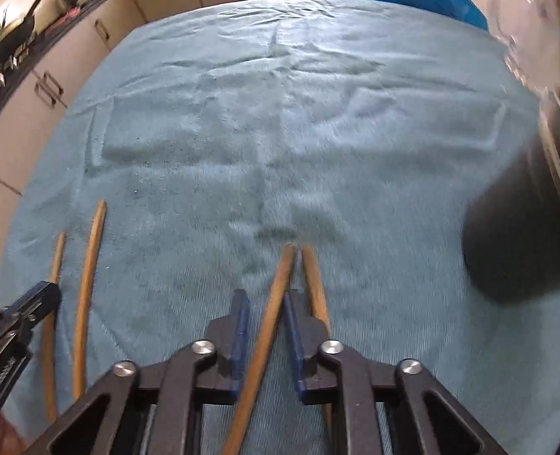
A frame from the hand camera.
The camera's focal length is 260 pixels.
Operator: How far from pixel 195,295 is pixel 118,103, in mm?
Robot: 224 millimetres.
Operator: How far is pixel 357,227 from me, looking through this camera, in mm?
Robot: 135 millimetres.
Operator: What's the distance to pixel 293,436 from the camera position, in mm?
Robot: 98 millimetres.
